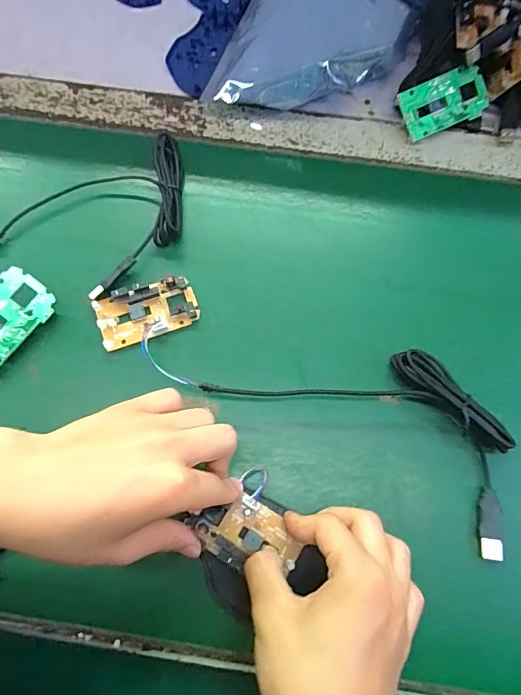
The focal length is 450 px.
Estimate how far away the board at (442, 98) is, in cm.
40.8
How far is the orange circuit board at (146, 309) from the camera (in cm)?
35.9
